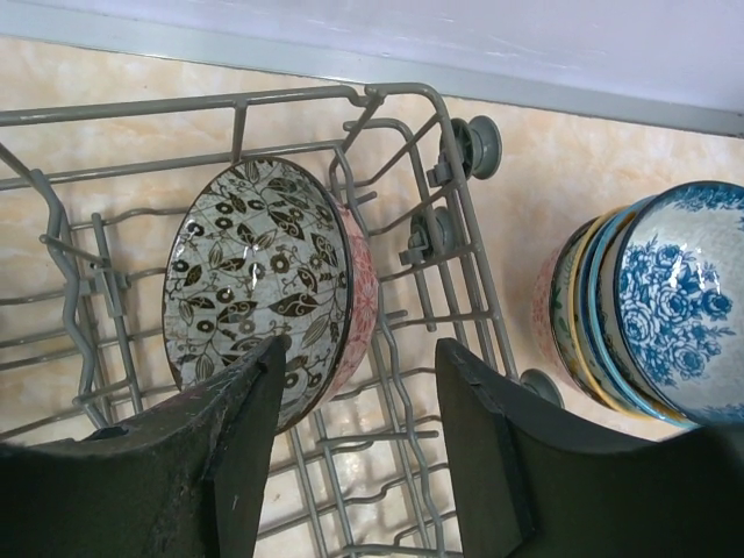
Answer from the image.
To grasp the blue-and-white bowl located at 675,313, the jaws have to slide right.
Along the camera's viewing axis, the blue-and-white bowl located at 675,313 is 26 centimeters out.
